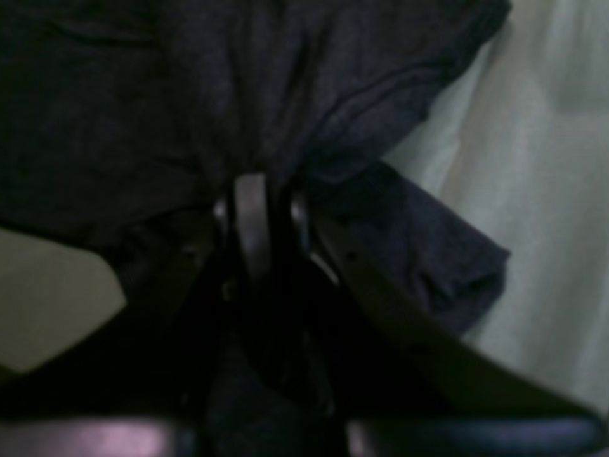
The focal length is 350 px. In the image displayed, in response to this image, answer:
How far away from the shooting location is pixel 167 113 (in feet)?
0.604

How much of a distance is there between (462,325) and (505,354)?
37mm

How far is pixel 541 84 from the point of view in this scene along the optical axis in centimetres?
21.7

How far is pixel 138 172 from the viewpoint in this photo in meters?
0.179

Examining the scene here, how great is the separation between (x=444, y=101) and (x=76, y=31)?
21.8cm

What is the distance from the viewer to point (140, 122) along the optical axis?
0.184 metres

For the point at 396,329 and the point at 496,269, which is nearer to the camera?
the point at 396,329

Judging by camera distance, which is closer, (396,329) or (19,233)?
(396,329)

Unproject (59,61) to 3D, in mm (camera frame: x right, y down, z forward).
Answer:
(-141, -97, 188)

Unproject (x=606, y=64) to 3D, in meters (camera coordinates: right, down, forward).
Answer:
(0.179, -0.098, 0.222)

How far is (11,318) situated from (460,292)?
24.0cm

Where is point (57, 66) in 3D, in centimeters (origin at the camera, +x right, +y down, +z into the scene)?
(-14.3, -9.3, 18.8)

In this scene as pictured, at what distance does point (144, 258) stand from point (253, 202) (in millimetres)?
99

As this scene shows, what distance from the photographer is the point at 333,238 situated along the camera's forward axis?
3.52 inches

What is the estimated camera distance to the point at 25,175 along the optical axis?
176 mm

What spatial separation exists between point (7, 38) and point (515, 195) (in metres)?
0.307

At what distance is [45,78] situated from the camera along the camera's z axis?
0.186 metres

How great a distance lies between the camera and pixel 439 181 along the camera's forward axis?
20.4cm

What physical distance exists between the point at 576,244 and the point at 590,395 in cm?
7.7

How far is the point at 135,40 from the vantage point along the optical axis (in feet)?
0.621
